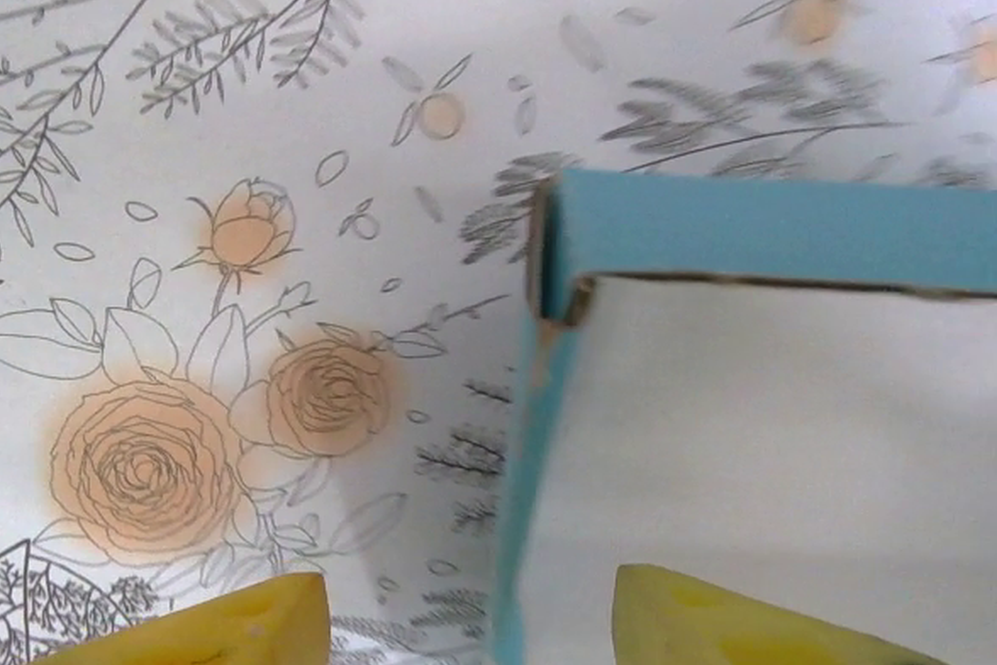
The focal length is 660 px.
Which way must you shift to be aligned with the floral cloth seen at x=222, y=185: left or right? Left
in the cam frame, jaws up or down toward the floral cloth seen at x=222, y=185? Up
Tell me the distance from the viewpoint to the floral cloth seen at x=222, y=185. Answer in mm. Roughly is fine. 136 millimeters
